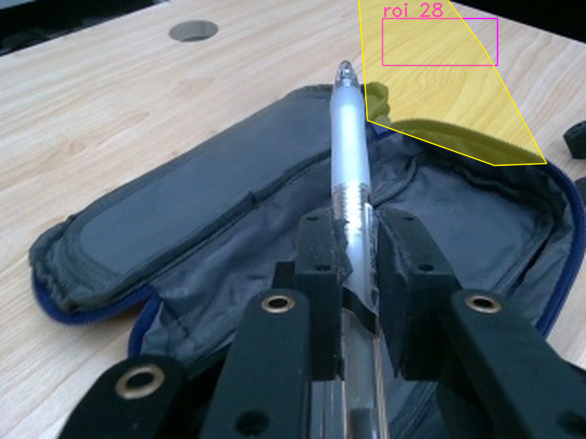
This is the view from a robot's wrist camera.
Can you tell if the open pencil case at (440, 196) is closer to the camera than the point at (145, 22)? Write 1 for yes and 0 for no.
1
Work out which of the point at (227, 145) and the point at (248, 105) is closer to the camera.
The point at (227, 145).
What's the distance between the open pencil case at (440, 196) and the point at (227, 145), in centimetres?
Approximately 13.6 centimetres.
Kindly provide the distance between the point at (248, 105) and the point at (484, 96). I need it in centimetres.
Approximately 19.7 centimetres.
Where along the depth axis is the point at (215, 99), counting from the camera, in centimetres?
Approximately 33.1 centimetres.
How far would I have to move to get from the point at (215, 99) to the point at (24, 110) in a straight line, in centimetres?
Approximately 15.2 centimetres.
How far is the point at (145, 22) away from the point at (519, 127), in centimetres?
Approximately 38.5 centimetres.
